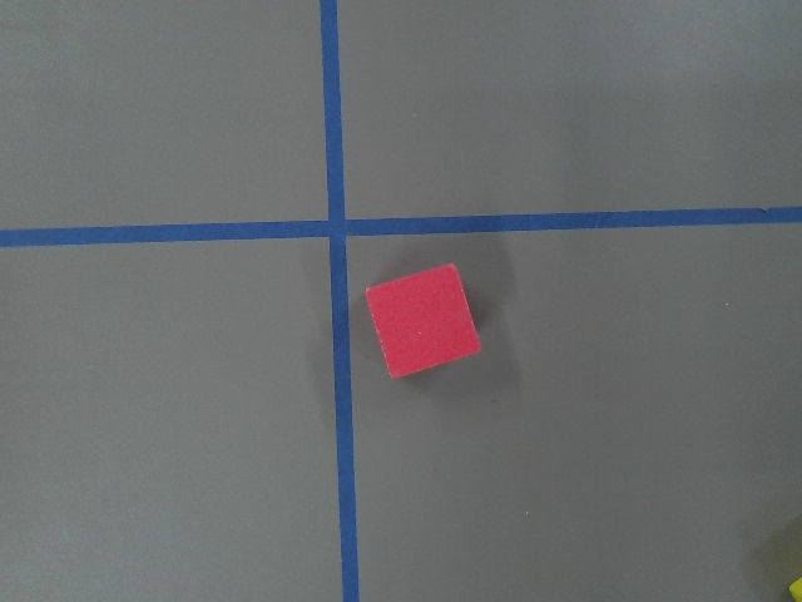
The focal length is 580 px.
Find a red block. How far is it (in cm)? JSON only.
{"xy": [419, 310], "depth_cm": 30.0}
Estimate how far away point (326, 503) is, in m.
0.350
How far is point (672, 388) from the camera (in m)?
0.360
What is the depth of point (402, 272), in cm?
34.9
